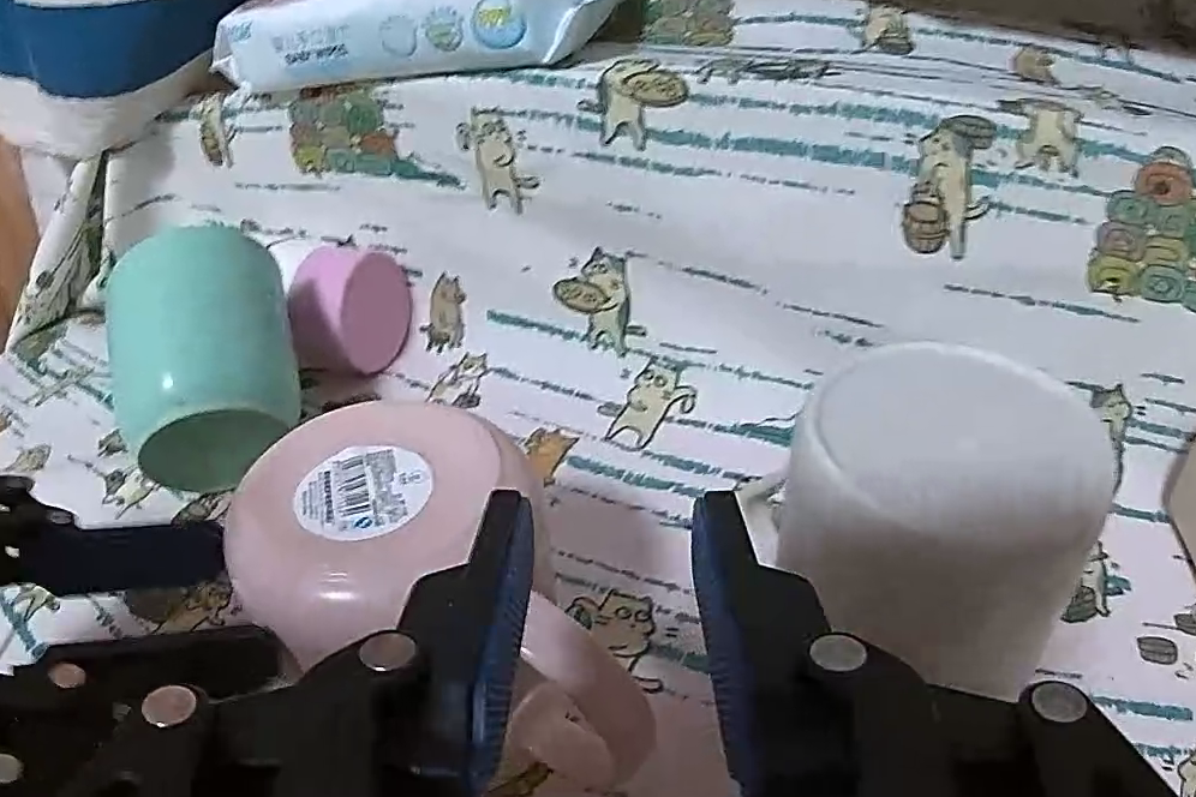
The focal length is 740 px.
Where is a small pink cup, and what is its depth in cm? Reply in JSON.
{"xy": [348, 289], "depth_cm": 34.8}
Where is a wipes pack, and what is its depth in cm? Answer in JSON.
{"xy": [434, 17], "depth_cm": 30.0}
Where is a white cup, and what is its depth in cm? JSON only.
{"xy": [934, 498], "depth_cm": 12.8}
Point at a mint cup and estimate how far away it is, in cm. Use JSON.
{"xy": [190, 354], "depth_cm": 25.8}
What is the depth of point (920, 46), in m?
0.315
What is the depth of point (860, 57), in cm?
30.9
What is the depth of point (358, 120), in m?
0.357
